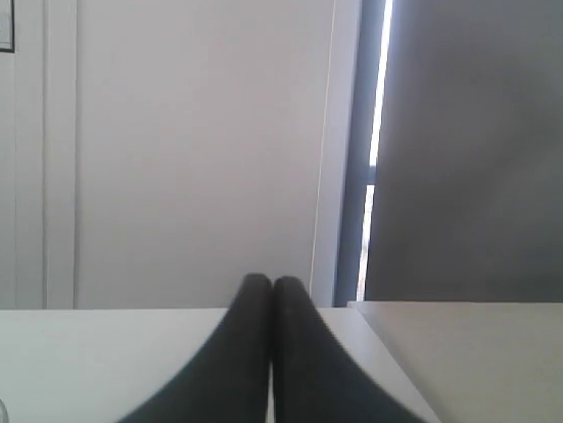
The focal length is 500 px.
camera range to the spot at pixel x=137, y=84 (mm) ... 864
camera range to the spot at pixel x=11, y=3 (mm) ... 807
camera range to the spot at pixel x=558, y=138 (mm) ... 957
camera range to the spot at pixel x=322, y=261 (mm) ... 969
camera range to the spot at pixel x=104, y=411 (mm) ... 491
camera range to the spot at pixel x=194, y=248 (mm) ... 933
